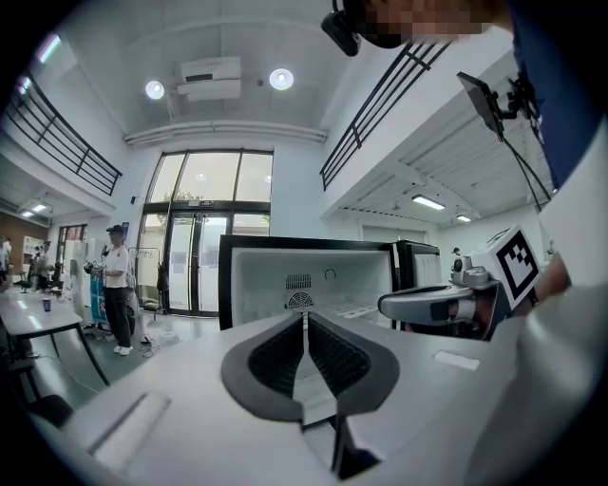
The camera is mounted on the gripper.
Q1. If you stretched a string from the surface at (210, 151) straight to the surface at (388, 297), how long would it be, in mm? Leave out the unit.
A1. 4738

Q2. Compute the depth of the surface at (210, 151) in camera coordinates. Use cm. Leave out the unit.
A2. 311.7

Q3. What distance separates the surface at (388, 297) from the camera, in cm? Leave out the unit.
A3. 15.0

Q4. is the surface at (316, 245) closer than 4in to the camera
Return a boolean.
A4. False

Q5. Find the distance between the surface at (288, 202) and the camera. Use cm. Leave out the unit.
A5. 312.8

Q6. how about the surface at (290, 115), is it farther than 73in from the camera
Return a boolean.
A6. True

